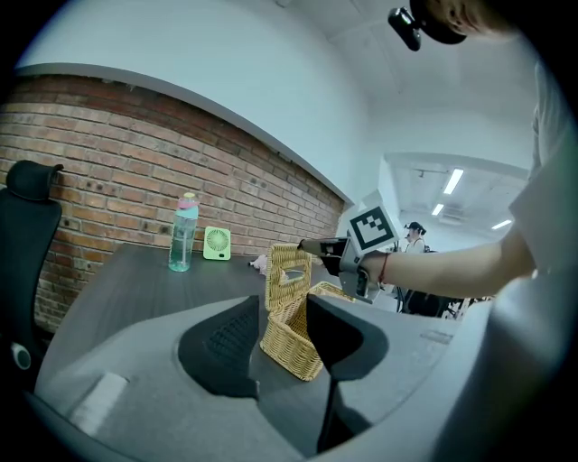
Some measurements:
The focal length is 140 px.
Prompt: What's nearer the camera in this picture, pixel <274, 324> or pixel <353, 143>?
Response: pixel <274, 324>

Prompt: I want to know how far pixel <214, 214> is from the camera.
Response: 65.1cm

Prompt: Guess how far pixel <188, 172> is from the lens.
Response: 52.6cm

